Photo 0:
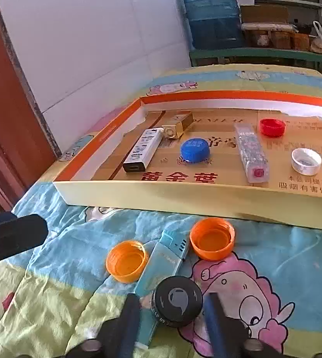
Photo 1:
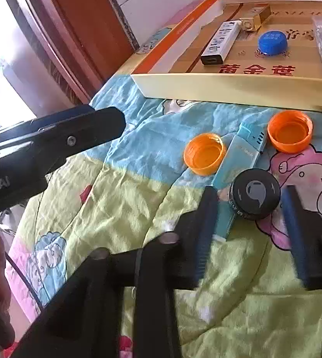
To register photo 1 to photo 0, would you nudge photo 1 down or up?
Down
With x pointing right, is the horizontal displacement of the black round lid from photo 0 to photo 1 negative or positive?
Positive
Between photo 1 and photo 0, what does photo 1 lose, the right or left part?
Right
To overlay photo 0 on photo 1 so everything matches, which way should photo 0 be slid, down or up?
Up
